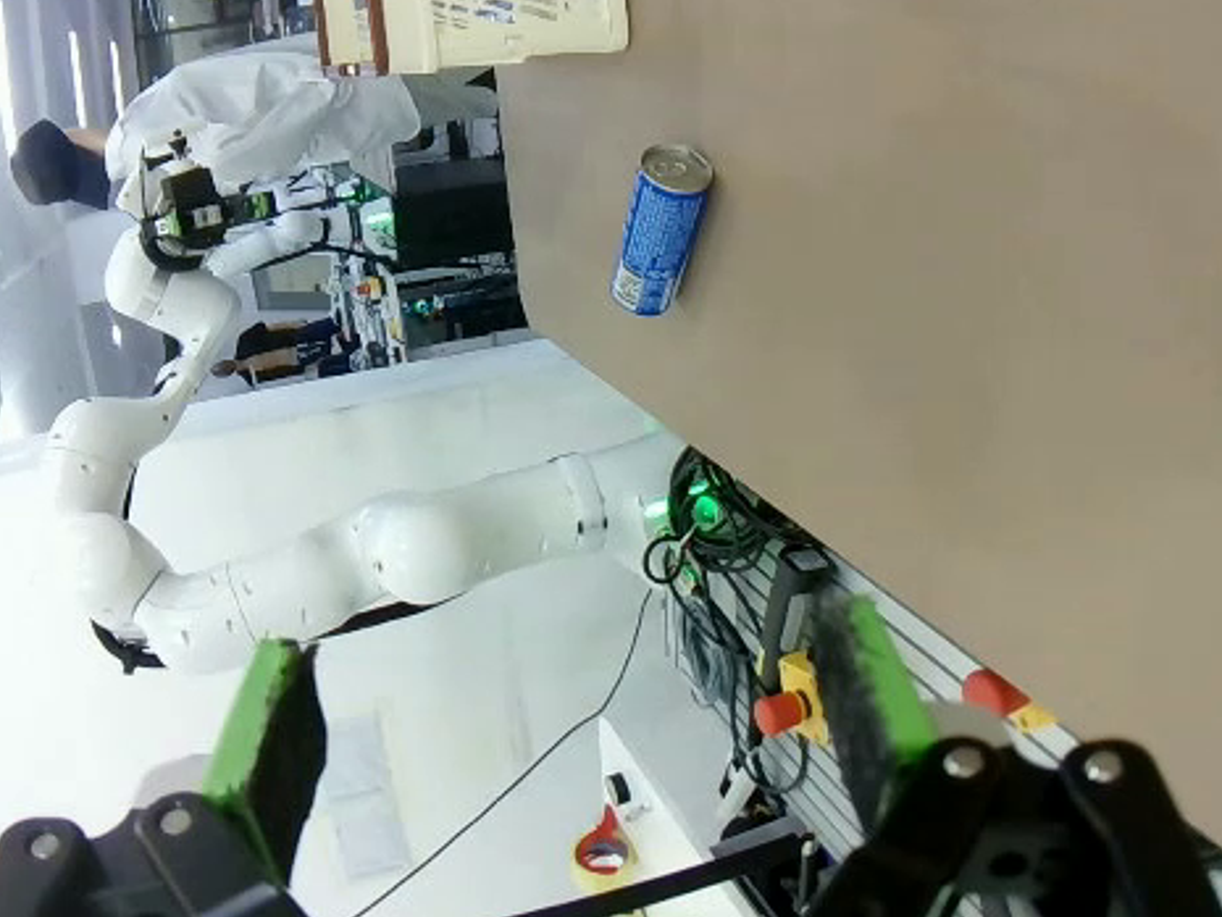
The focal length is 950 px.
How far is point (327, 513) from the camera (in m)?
2.00
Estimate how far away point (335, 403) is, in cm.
198.4
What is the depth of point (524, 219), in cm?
109.3
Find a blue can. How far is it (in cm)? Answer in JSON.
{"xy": [660, 232], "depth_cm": 66.1}
